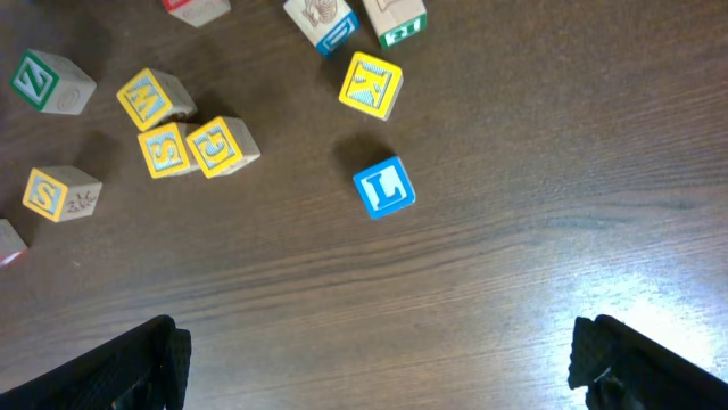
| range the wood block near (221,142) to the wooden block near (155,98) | 5.3cm |
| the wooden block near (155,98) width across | 4.0cm |
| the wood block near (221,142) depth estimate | 23.8cm |
